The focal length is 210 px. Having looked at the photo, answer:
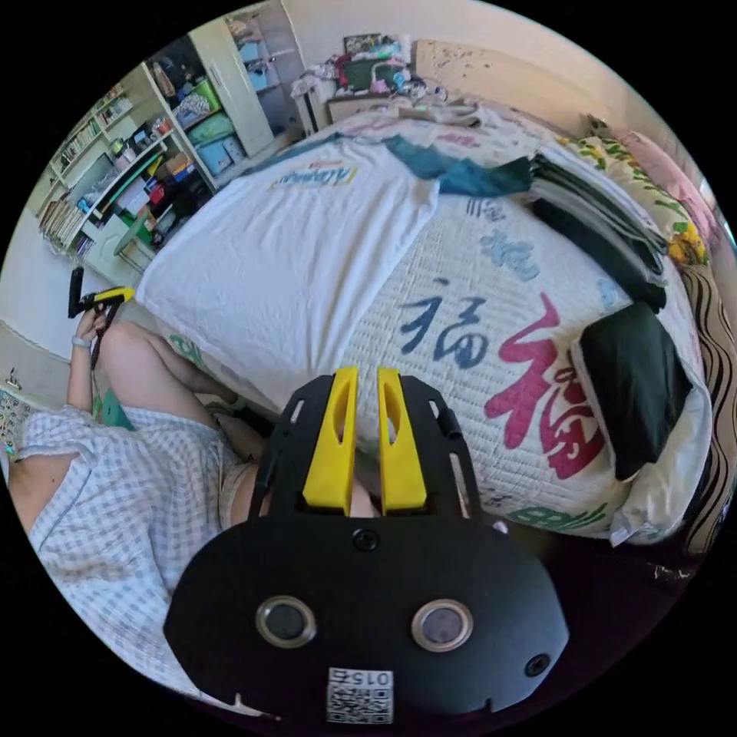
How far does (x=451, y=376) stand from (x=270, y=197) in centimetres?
41.0

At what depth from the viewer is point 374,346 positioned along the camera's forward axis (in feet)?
0.61

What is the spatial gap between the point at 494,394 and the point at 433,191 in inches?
11.02

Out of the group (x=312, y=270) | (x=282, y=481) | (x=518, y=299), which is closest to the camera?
(x=282, y=481)

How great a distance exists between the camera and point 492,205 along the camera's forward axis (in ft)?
0.70

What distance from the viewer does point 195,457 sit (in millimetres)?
275

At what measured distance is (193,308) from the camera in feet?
0.78

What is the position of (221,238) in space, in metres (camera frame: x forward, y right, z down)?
(0.265, -0.243, -0.222)

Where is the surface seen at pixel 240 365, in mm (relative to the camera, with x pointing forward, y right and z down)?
(227, -151, -9)

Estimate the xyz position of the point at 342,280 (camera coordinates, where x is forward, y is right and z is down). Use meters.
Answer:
(0.204, -0.026, -0.093)

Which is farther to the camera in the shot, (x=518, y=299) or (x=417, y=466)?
(x=518, y=299)

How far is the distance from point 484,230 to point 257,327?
28.5 cm

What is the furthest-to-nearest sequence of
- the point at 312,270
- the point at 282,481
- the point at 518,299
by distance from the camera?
1. the point at 312,270
2. the point at 518,299
3. the point at 282,481

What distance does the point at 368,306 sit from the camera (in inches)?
7.66

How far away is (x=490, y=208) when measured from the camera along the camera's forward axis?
0.693 feet

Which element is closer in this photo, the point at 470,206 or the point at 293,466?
the point at 293,466

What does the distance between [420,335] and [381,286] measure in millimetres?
63

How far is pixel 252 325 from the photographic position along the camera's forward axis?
0.702 feet

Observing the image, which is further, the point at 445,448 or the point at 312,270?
the point at 312,270

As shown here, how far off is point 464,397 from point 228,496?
0.34 m

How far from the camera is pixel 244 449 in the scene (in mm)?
455

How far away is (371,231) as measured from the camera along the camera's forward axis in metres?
0.22

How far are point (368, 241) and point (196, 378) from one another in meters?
0.50
